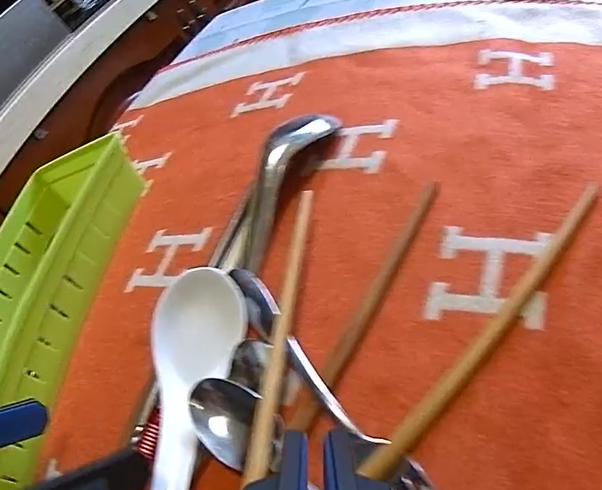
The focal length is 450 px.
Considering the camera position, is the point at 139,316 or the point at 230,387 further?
the point at 139,316

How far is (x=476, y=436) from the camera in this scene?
0.129 m

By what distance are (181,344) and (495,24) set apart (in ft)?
0.961

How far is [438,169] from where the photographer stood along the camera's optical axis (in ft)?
0.680

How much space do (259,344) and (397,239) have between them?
74mm

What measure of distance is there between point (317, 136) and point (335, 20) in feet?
0.633

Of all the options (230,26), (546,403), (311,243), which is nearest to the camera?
(546,403)

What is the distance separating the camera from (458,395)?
0.459ft

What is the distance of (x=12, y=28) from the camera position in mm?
402

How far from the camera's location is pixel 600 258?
0.482 ft

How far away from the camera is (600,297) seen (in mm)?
138

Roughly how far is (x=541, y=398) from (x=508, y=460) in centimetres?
2.4

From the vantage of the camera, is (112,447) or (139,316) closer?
(112,447)

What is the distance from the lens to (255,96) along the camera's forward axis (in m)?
0.327

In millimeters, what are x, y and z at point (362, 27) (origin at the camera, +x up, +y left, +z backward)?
(182, -48, -336)

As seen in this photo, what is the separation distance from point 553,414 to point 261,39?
1.290 feet

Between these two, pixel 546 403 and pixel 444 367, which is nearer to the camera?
pixel 546 403

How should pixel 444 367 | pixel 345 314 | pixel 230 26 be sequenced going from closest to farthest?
pixel 444 367
pixel 345 314
pixel 230 26

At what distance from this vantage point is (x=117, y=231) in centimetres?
28.7

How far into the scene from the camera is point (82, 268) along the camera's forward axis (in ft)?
0.840

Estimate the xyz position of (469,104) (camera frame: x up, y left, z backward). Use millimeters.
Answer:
(81, -92, -228)

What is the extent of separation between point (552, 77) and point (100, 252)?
297mm

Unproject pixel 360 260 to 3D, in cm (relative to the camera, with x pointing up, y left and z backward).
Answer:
(-0.6, -2.6, -19.3)
